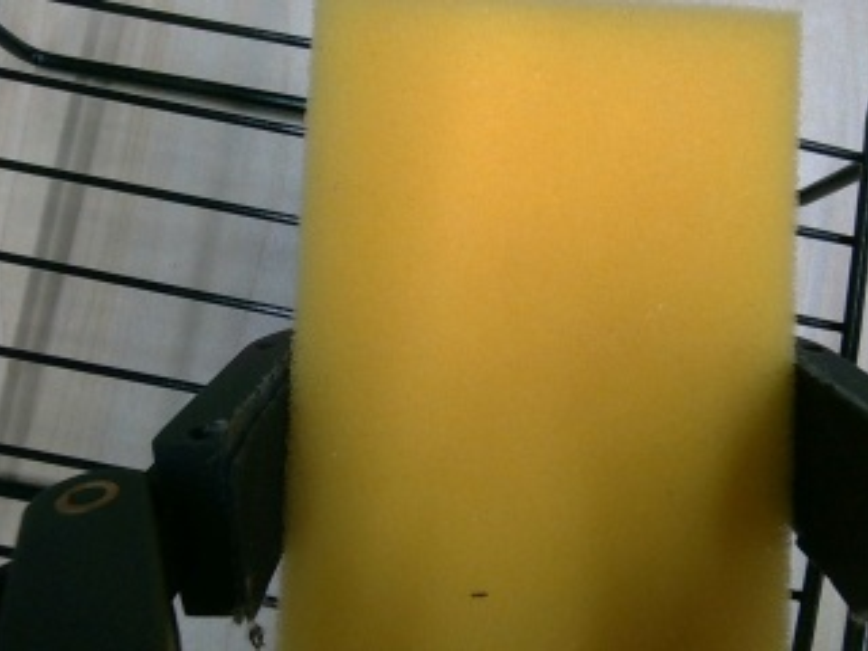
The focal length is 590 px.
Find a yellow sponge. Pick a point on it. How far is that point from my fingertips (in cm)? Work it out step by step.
Where the fingertips would meet: at (527, 364), depth ≈ 11.4 cm
Yellow sponge: at (538, 486), depth ≈ 7.1 cm
Forward = object depth - fingertip depth = 7.1 - 11.4 = -4.3 cm
Right of the fingertips ≈ -0.2 cm
Down from the fingertips ≈ 1.2 cm
Total distance = √(forward² + right² + down²) = √((-4.3)² + (-0.2)² + 1.2²) = 4.5 cm
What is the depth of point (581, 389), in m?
0.07
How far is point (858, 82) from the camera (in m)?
0.15
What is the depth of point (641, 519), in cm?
7.1
